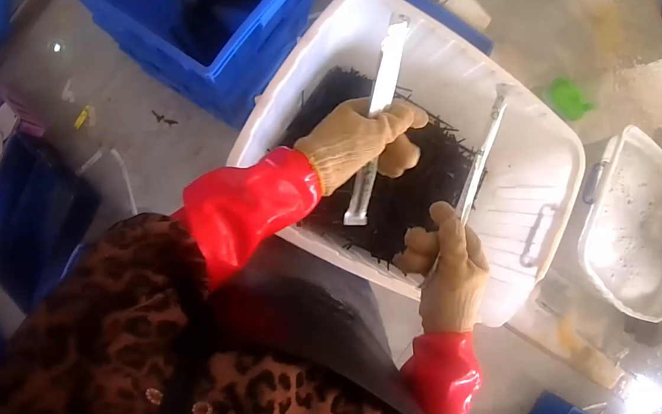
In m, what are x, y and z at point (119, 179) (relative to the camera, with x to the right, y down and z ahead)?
(-0.766, -0.088, 1.143)

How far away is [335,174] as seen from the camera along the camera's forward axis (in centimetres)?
37.8

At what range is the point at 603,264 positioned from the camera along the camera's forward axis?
1000mm

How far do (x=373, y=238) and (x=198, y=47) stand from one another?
0.69m

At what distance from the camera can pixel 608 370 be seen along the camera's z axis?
1.38 metres

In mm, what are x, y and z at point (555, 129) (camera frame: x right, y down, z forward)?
(518, -182, 719)

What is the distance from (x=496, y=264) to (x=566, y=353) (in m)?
1.02

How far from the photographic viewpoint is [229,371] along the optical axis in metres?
0.20

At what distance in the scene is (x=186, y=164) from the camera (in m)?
1.20

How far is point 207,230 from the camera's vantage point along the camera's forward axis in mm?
336

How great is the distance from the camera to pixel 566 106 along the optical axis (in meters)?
1.19

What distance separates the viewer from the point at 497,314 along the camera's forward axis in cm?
69.6

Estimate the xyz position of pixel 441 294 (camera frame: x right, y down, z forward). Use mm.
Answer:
(121, 100, 389)

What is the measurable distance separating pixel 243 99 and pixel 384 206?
464mm

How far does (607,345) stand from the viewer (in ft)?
4.56

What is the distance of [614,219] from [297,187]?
1200 mm
